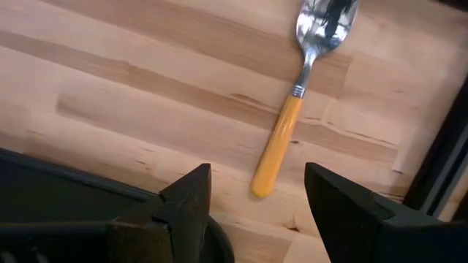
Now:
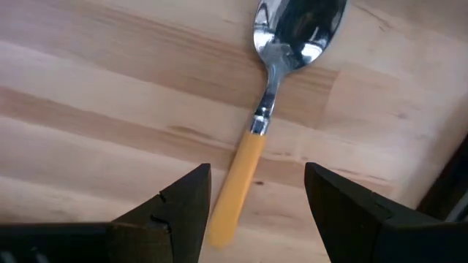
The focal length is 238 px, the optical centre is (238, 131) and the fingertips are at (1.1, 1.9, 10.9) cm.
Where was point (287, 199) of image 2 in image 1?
[315, 157]
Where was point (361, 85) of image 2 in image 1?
[369, 68]
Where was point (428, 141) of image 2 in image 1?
[421, 113]
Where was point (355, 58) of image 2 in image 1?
[363, 48]
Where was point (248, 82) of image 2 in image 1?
[291, 63]
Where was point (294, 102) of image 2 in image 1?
[321, 78]
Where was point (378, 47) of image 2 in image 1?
[379, 42]
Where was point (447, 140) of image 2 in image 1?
[435, 113]
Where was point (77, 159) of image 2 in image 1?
[163, 117]
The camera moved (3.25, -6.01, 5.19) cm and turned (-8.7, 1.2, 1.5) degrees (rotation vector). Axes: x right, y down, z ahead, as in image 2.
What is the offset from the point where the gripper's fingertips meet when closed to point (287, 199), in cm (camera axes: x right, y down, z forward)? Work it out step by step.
Match in image 1: (315, 157)
Lens distortion: small
Without the rotation = (315, 157) rotated by (8.7, -1.2, -1.5) degrees = (309, 119)
Parallax in y = 119 − 199 = -80 px
Pixels from centre = 119 − 131 = -12 px
Depth = (focal length × move down − pixels from centre × move ahead) ÷ parallax = (238 × (-6.01) − (-12) × 5.19) ÷ (-80) = (-1430.38 − (-62.28)) ÷ (-80) = -1368.1 ÷ (-80) = 17.1 cm
Right of the camera = (x − centre x) × depth ÷ focal length = (287 − 238) × 17.1 ÷ 238 = 3.5 cm
Down from the camera = (y − centre y) × depth ÷ focal length = (199 − 131) × 17.1 ÷ 238 = 4.9 cm
From the fingertips = (right, down, depth) − fingertips = (3.5, 4.9, 17.1) − (1.1, 1.9, 10.9) = (2.4, 3.0, 6.2) cm
Between the fingers? no
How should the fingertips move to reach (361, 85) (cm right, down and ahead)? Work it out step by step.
Match in image 1: (369, 68)
Lens distortion: small
Without the rotation = (369, 68) rotated by (8.7, -1.2, -1.5) degrees = (367, 25)
Parallax in y = 25 − 85 = -60 px
Pixels from centre = 25 − 131 = -106 px
Depth = (focal length × move down − pixels from centre × move ahead) ÷ parallax = (238 × (-6.01) − (-106) × 5.19) ÷ (-60) = (-1430.38 − (-550.14)) ÷ (-60) = -880.24 ÷ (-60) = 14.7 cm
Right of the camera = (x − centre x) × depth ÷ focal length = (361 − 238) × 14.7 ÷ 238 = 7.6 cm
Down from the camera = (y − centre y) × depth ÷ focal length = (85 − 131) × 14.7 ÷ 238 = -2.8 cm
From the fingertips = (right, down, depth) − fingertips = (7.6, -2.8, 14.7) − (1.1, 1.9, 10.9) = (6.5, -4.7, 3.8) cm
Between the fingers? no
